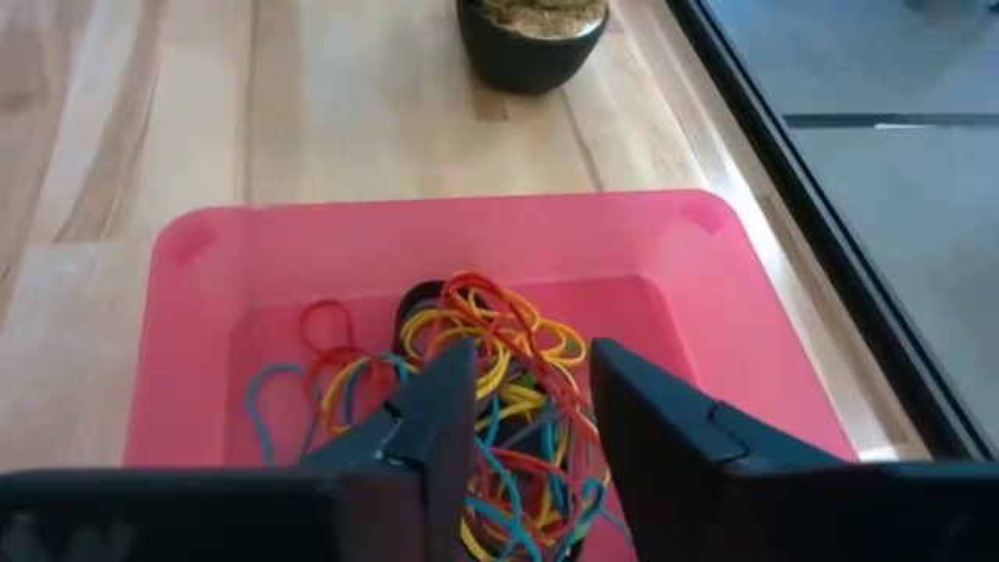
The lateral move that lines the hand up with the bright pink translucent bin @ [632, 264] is 2.6 in to the right.
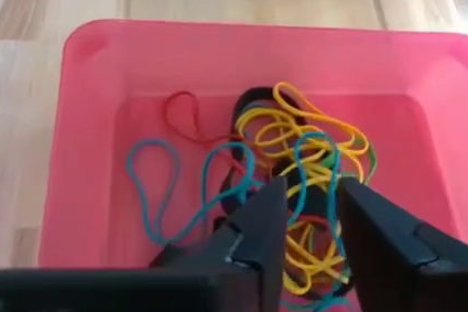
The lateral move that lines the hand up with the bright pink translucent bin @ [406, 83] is 3.2 in to the right.
